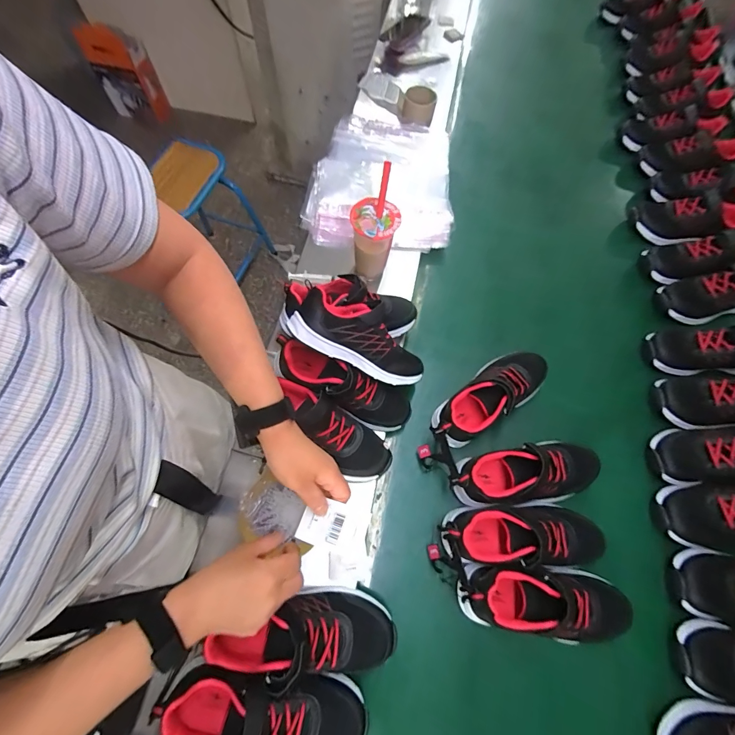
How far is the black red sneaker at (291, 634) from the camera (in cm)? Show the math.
Opposite edges: (203, 658), (392, 617)
Physical size parallel to the image plane ≈ 23.8 cm
Size in the image = √((392 - 203)² + (658 - 617)²) = 193 px
Focal length ≈ 360 px
Depth = focal length · physical size / size in the image = 360 · 23.8 / 193 = 44.4 cm
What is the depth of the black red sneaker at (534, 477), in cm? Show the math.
Opposite edges: (451, 477), (600, 470)
Physical size parallel to the image plane ≈ 24.1 cm
Size in the image = √((600 - 451)² + (477 - 470)²) = 149 px
Depth = focal length · physical size / size in the image = 360 · 24.1 / 149 = 58.2 cm
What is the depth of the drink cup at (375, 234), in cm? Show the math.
Opposite edges: (391, 163), (354, 270)
Physical size parallel to the image plane ≈ 20.5 cm
Size in the image = √((391 - 354)² + (270 - 163)²) = 113 px
Depth = focal length · physical size / size in the image = 360 · 20.5 / 113 = 65.3 cm
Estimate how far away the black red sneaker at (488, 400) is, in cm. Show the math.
Opposite edges: (434, 433), (543, 357)
Physical size parallel to the image plane ≈ 23.0 cm
Size in the image = √((543 - 434)² + (433 - 357)²) = 133 px
Depth = focal length · physical size / size in the image = 360 · 23.0 / 133 = 62.3 cm
